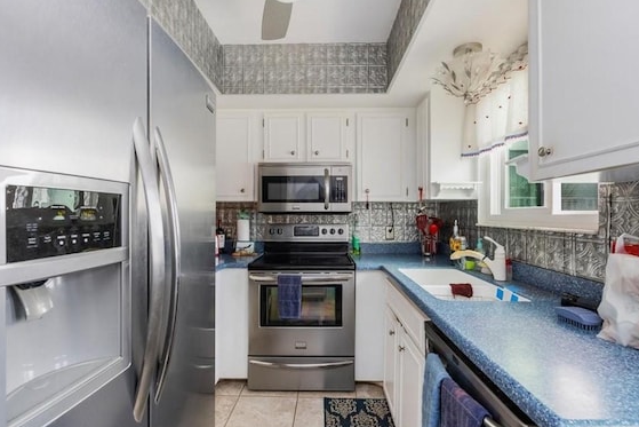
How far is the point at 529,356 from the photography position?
0.80 meters

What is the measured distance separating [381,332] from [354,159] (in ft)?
4.51

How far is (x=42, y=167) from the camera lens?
54 centimetres

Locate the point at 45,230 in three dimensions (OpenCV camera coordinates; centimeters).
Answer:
(-45, 3, 55)

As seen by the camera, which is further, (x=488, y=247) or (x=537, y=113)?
(x=488, y=247)

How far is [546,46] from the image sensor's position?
3.20 feet

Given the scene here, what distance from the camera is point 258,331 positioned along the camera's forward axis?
2328 mm

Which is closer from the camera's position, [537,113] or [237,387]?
[537,113]

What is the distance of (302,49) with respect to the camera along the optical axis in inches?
100

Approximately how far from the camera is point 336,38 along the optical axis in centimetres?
249

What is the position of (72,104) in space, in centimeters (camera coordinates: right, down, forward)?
(-44, -19, 60)

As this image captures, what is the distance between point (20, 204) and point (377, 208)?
2.69 m

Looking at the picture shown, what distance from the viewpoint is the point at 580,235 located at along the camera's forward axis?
1.36 metres

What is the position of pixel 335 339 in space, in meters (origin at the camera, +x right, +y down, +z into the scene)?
(0.11, 0.89, 2.32)

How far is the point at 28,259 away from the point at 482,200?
2.32 m

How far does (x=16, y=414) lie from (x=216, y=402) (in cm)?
198

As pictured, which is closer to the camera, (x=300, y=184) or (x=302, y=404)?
(x=302, y=404)

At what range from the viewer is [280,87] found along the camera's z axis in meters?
2.53

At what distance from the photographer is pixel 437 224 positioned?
278cm

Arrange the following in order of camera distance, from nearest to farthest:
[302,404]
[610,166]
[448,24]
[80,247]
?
1. [80,247]
2. [610,166]
3. [448,24]
4. [302,404]

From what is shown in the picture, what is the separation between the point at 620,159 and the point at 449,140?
1687 millimetres

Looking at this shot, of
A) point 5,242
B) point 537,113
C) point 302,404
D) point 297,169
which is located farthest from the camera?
point 297,169

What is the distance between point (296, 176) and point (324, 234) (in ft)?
1.92
